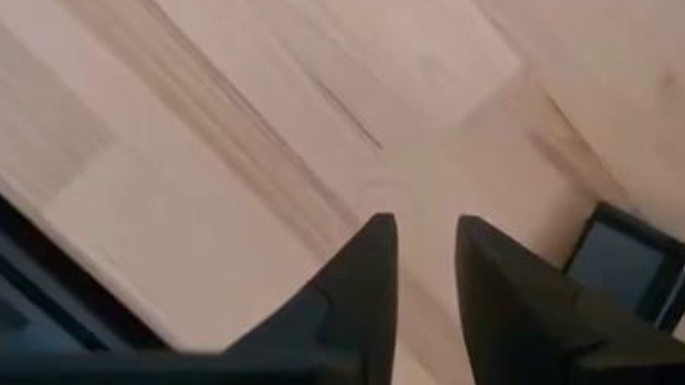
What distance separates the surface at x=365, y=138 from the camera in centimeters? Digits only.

22.6

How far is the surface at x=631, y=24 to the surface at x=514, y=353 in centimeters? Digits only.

19.3

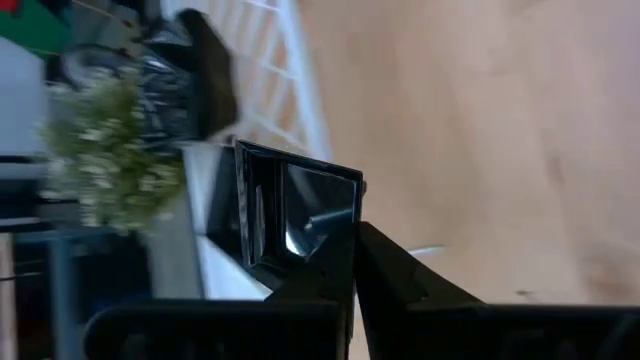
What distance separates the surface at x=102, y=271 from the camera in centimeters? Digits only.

244.5

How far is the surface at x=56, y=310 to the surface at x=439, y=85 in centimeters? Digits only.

290.9

